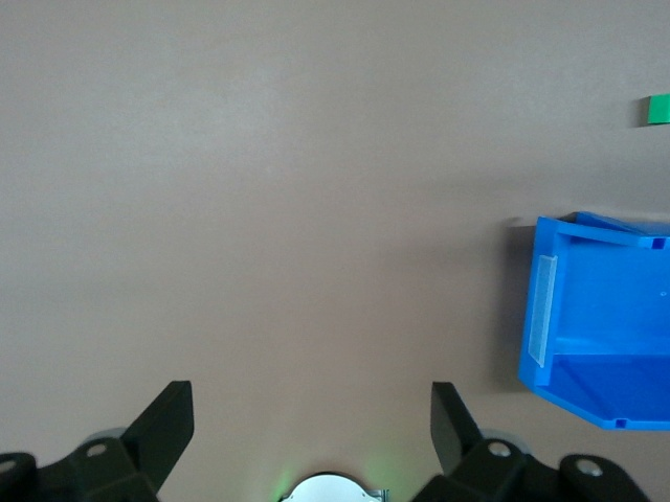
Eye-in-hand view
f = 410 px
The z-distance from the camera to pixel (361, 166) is 0.556 meters.
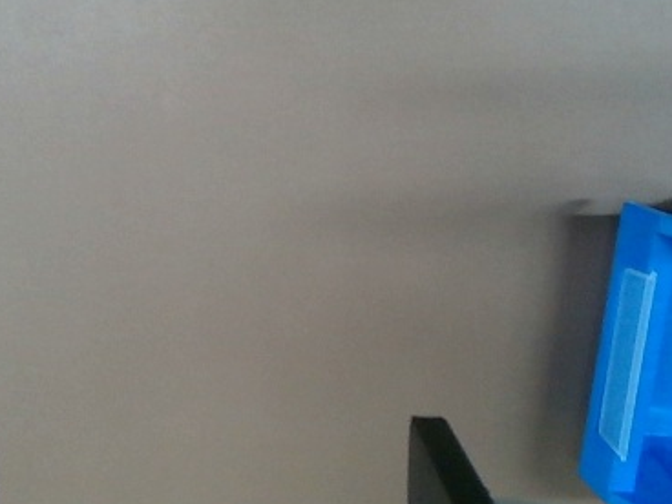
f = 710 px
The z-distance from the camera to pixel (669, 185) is 0.607 meters.
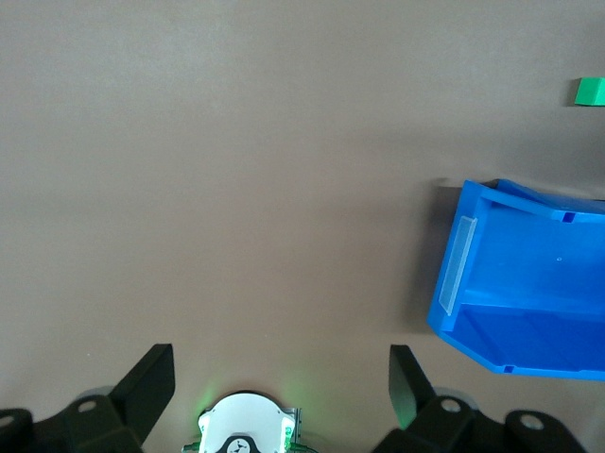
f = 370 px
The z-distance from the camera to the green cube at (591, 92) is 0.479 meters.
